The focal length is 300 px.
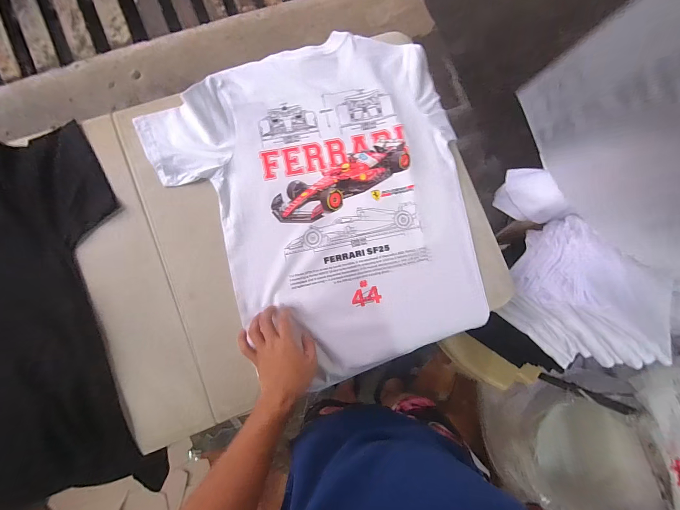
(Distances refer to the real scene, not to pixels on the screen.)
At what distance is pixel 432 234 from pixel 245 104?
44.1 centimetres

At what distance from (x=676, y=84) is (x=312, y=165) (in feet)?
1.828

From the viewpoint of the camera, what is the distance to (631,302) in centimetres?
56.0

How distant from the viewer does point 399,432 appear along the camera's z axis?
491mm

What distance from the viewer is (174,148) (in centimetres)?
56.0

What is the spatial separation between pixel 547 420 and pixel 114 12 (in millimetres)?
2466

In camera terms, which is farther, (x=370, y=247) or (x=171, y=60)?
(x=171, y=60)

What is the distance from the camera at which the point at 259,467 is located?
400 millimetres

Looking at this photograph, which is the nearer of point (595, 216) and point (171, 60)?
point (595, 216)

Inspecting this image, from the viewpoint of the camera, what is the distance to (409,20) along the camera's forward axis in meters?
1.497

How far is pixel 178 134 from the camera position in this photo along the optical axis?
568 millimetres

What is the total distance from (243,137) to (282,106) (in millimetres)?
100

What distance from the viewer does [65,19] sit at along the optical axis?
1416 millimetres

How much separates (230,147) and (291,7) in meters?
1.311

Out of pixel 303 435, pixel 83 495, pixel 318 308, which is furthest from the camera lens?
pixel 83 495

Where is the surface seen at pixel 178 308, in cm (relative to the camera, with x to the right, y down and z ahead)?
(-29.3, 9.8, 54.8)

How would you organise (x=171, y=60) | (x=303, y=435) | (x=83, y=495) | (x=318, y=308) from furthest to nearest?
(x=171, y=60), (x=83, y=495), (x=318, y=308), (x=303, y=435)

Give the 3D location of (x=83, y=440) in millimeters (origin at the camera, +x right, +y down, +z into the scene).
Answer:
(-423, 307, 499)

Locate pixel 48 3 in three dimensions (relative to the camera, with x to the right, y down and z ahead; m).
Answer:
(-1.369, -1.184, 1.421)

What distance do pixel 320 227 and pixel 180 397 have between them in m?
0.389

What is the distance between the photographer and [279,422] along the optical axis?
1.426 ft

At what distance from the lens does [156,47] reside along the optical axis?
1.411 m

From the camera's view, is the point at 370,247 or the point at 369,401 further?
the point at 369,401
